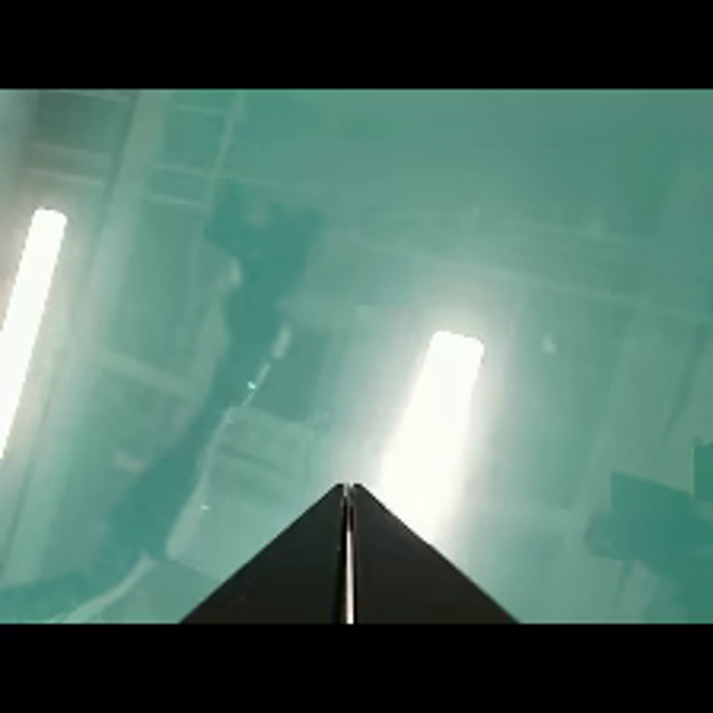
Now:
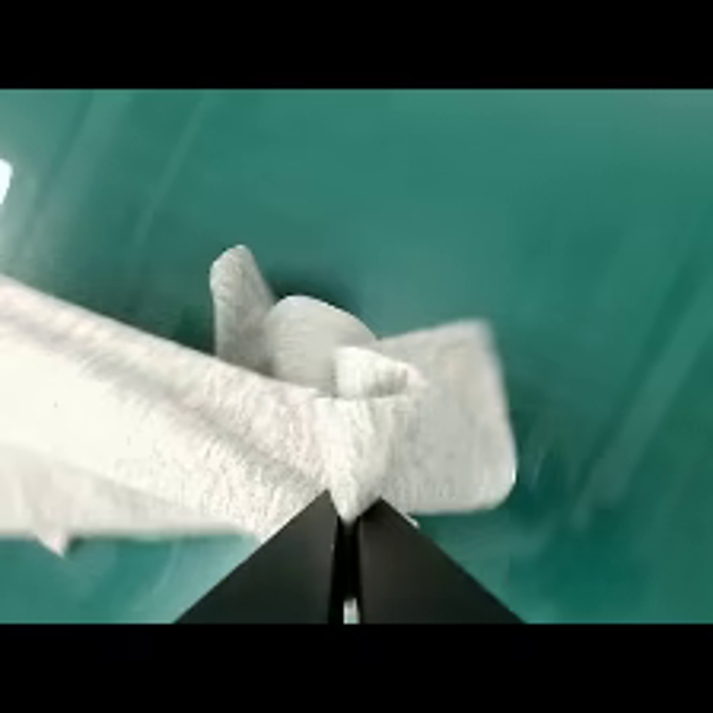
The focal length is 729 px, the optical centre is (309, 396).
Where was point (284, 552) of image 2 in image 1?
on the gripper
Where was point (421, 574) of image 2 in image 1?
on the gripper
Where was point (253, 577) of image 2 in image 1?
on the gripper
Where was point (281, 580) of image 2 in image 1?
on the gripper
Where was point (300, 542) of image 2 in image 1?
on the gripper
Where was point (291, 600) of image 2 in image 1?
on the gripper
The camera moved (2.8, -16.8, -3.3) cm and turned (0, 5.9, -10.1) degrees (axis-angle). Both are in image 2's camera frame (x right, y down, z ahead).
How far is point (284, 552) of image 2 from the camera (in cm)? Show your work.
Match in image 1: it moves with the camera, so can't triangulate
Estimated depth ≈ 12.8 cm
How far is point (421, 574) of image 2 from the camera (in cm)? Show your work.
Match in image 1: it moves with the camera, so can't triangulate
Estimated depth ≈ 11.8 cm
